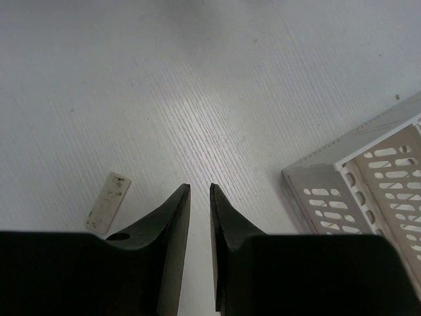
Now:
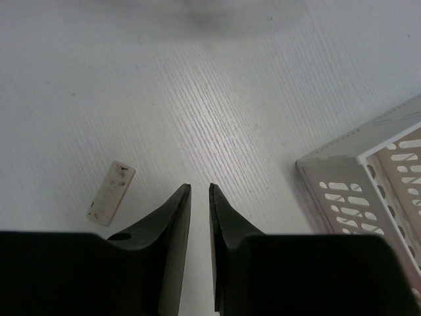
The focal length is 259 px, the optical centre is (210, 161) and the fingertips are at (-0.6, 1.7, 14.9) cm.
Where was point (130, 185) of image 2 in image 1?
[126, 195]
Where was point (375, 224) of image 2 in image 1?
[354, 226]
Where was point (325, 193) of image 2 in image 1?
[309, 199]
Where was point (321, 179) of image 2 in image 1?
[305, 186]
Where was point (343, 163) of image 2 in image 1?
[323, 170]
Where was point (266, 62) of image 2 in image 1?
[252, 79]
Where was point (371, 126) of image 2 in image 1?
[349, 137]
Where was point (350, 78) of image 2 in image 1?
[329, 93]
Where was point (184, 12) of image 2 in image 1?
[176, 35]
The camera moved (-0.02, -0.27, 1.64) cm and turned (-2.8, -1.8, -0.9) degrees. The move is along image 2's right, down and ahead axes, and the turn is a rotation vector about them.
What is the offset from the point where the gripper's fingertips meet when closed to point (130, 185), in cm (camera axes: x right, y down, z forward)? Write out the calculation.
In image 1: (126, 195)
Lens distortion: small
Without the rotation = (126, 195) rotated by (2.8, 1.8, 0.9) degrees = (135, 181)
Disparity in x = 135 − 130 = 5 px, too small to triangulate
Depth ≈ 23.4 cm
Right of the camera = (x − centre x) × depth / focal length = (130 − 210) × 23.4 / 259 = -7.2 cm
Down from the camera = (y − centre y) × depth / focal length = (185 − 161) × 23.4 / 259 = 2.2 cm
From the fingertips = (right, down, depth) − fingertips = (-7.2, 2.2, 23.4) − (-0.6, 1.7, 14.9) = (-6.6, 0.5, 8.5) cm
Would closing now pinch that exact spot? no
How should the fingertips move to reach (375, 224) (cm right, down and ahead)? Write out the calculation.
In image 1: (354, 226)
Lens distortion: small
Without the rotation = (354, 226) rotated by (2.8, 1.8, 0.9) degrees = (362, 216)
Disparity in x = 362 − 375 = -13 px
Pixels from centre = 362 − 210 = 152 px
Depth = (focal length × move right − pixels from centre × move ahead) / disparity = (259 × (-0.02) − 152 × 1.64) / (-13) = (-5.18 − 249.28) / (-13) = -254.46 / (-13) = 19.6 cm
Right of the camera ≈ 12.7 cm
Down from the camera ≈ 4.8 cm
From the fingertips = (right, down, depth) − fingertips = (12.7, 4.8, 19.6) − (-0.6, 1.7, 14.9) = (13.3, 3.1, 4.7) cm
Would closing now pinch that exact spot? no
